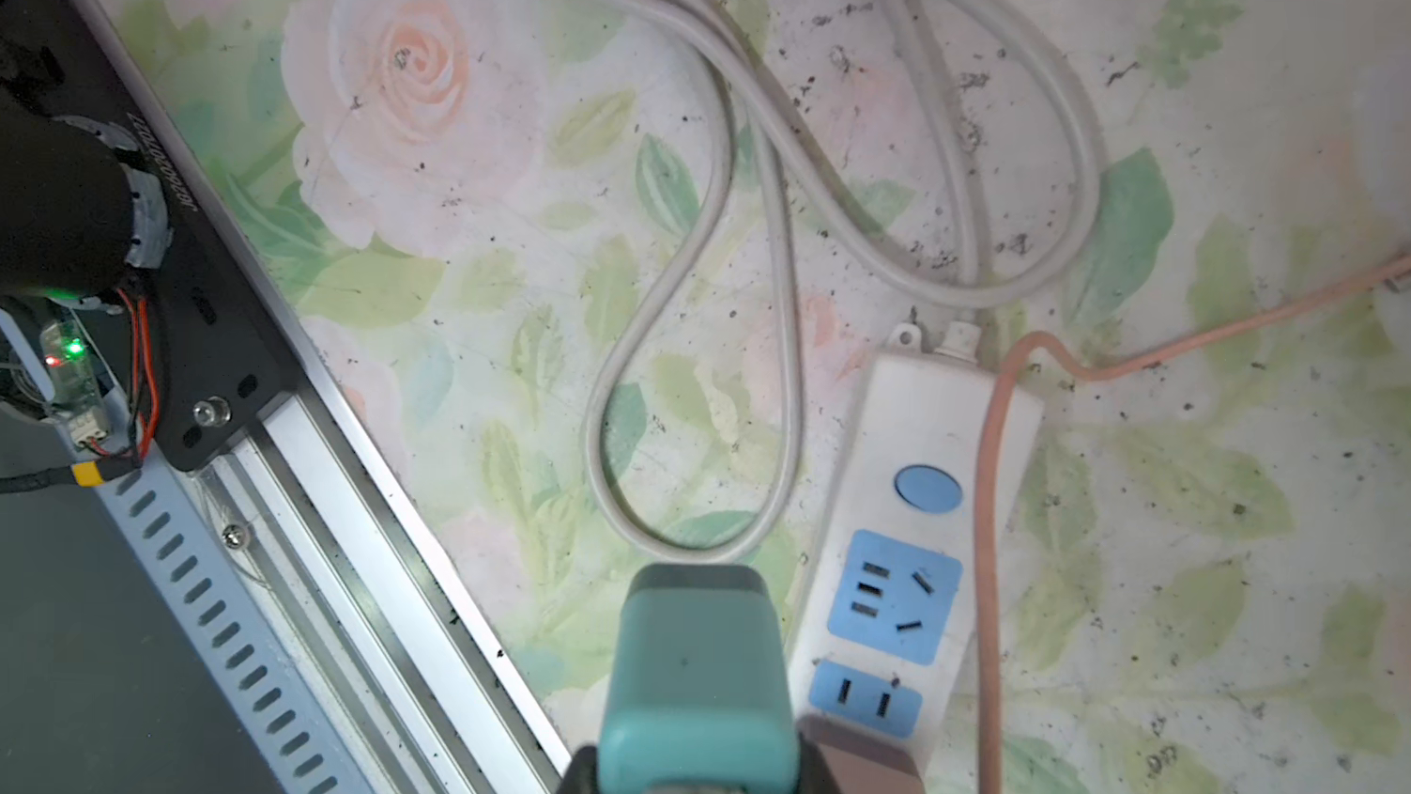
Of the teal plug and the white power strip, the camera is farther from the white power strip.
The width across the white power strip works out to 4.5cm.
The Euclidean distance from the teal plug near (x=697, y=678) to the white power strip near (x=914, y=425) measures 12.7cm.
